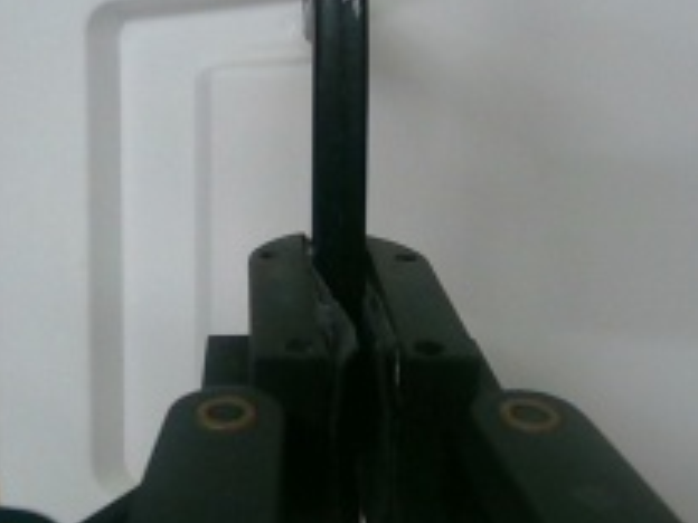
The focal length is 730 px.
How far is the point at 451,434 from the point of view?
0.078m

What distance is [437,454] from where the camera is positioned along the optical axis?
0.260ft

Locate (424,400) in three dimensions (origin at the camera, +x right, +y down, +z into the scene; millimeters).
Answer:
(8, 15, 78)

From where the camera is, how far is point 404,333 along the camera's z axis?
8.1 centimetres

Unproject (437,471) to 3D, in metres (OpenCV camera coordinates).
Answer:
(0.009, 0.022, 0.080)

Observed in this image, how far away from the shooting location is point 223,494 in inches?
2.42

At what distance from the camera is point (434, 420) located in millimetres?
78

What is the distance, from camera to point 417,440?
7.9 centimetres

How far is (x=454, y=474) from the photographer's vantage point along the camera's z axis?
7.8cm

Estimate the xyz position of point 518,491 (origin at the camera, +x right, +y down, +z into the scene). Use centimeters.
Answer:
(1.4, 1.9, 6.4)

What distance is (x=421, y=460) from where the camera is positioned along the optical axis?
7.9 centimetres

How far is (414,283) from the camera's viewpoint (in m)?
0.095
